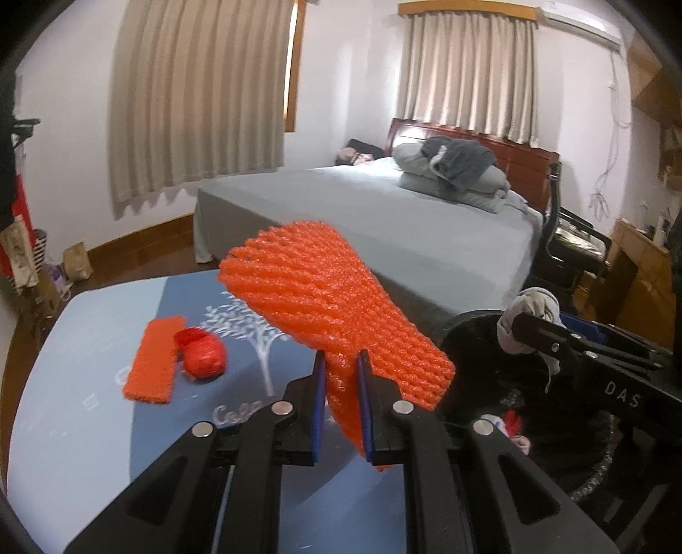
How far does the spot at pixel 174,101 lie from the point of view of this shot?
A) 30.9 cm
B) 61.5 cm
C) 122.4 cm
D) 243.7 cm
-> C
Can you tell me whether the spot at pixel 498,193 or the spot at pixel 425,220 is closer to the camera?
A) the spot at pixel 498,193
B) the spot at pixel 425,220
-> B
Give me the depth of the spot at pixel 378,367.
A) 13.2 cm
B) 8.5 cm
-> A
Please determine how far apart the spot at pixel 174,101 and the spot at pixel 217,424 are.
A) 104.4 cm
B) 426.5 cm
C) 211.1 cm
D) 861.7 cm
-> C
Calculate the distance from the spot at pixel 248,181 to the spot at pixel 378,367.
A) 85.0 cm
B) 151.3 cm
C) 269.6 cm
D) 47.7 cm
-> B
